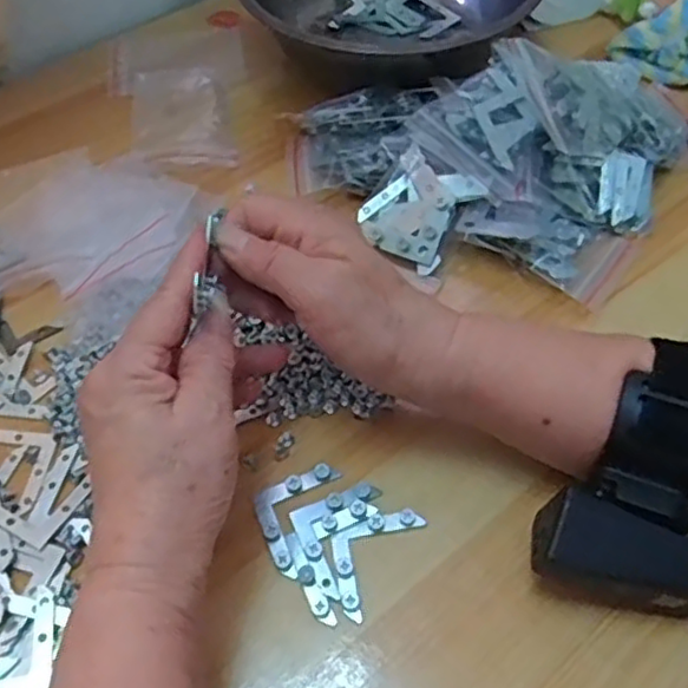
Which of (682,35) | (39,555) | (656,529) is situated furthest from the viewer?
(682,35)

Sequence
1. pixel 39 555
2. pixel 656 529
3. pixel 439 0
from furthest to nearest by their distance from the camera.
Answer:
pixel 439 0
pixel 39 555
pixel 656 529

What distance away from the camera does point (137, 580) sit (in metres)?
0.245

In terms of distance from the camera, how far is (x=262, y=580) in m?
0.325

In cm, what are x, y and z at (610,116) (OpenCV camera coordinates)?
(15.5, -13.3, 43.0)

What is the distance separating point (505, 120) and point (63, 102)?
31.7 centimetres

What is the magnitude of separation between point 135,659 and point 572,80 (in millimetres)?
360

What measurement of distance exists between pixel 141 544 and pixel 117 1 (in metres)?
0.484

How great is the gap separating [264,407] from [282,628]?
0.105 m

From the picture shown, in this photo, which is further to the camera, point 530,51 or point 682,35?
point 682,35

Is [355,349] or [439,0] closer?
[355,349]

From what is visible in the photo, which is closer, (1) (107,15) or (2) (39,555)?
(2) (39,555)

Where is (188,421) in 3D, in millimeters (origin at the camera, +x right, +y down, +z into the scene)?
(-56, 28, 267)

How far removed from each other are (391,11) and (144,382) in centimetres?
43.0

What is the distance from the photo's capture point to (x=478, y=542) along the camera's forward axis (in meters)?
0.333

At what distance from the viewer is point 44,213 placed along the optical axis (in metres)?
0.450

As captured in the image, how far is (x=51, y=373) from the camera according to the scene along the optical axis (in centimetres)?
38.8

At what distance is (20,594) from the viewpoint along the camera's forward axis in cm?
31.9

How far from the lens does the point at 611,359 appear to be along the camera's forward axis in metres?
0.302

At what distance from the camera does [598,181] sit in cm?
43.3

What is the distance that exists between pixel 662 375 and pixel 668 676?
11.8 centimetres

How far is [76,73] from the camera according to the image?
1.826ft

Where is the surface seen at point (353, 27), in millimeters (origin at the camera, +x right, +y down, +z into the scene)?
(7, -246, 566)
